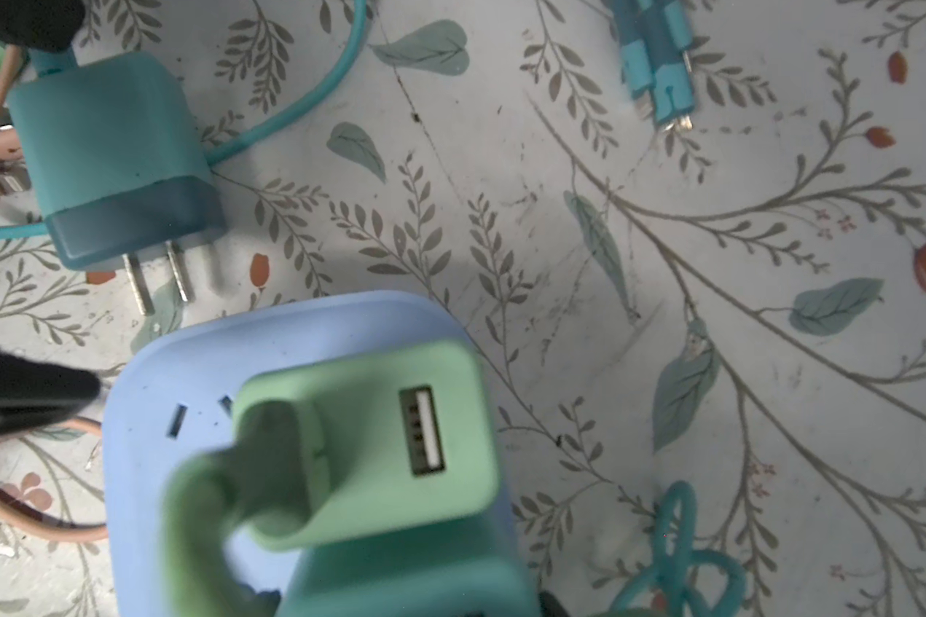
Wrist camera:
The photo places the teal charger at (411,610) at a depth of 3 in.
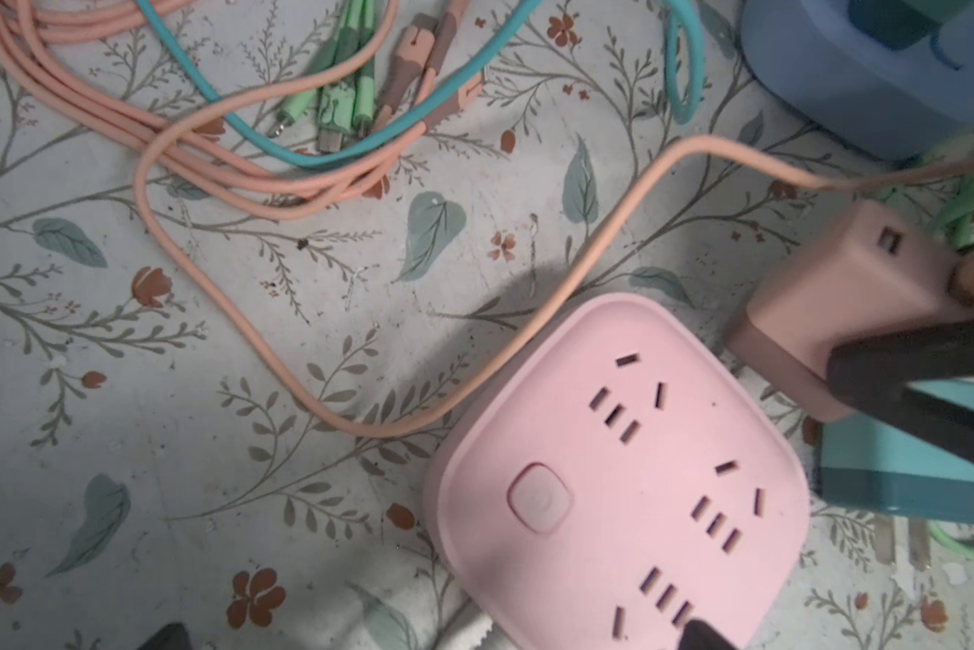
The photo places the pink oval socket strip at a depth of 5 in.
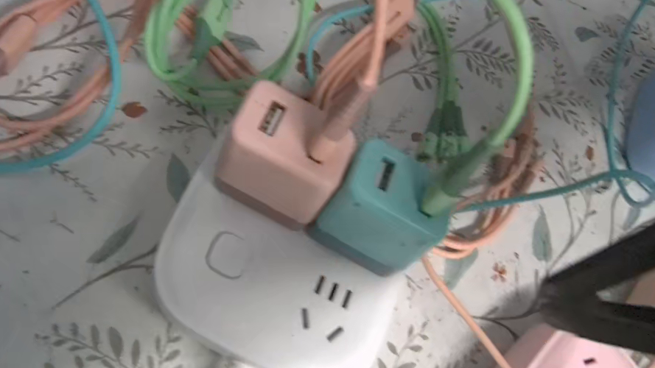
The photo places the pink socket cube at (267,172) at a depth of 7 in.
